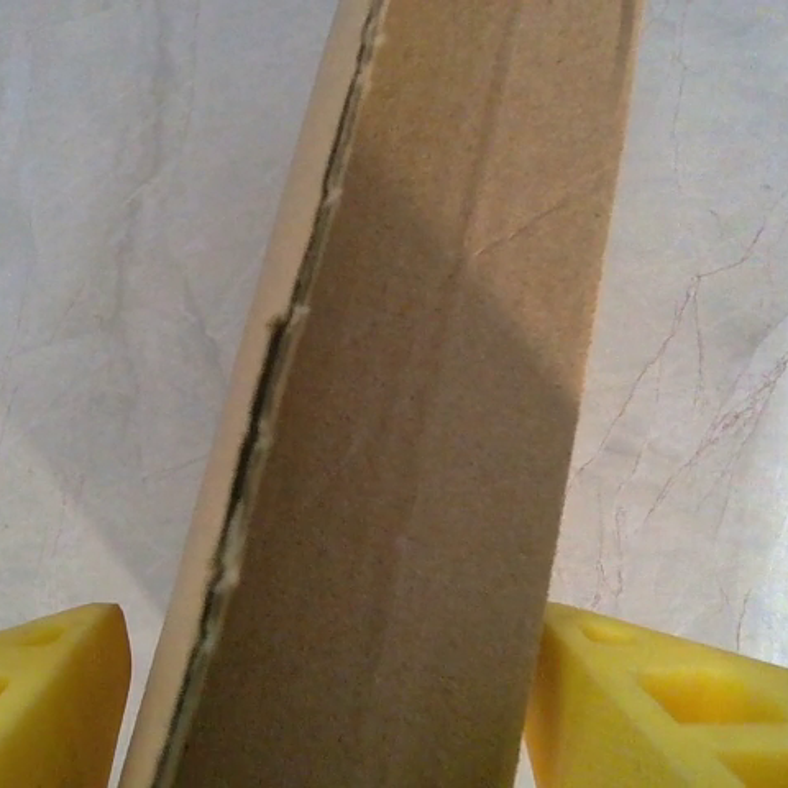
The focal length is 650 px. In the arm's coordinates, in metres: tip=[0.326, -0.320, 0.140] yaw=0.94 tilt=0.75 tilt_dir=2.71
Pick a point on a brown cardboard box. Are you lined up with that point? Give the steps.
Brown cardboard box: at (350, 632)
Going straight down, the gripper lands at: (319, 640)
Offset right in the image ≈ 0.008 m
Offset up in the image ≈ 0.003 m
Image right, in the arm's axes = (cos(yaw), sin(yaw)) = (cos(0.94), sin(0.94)) = (0.590, 0.808)
Image up, in the arm's axes = (-sin(yaw), cos(yaw)) = (-0.808, 0.590)
Move = offset right × image right + offset up × image up = 0.008 × (0.590, 0.808) + 0.003 × (-0.808, 0.590) = (0.002, 0.008) m
New position = tip + move = (0.326, -0.320) + (0.002, 0.008) = (0.328, -0.312) m
Distance to move = √(0.002² + 0.008²) = 0.008 m
Lined up (within 0.02 m)? 0.008 < 0.02, so yes
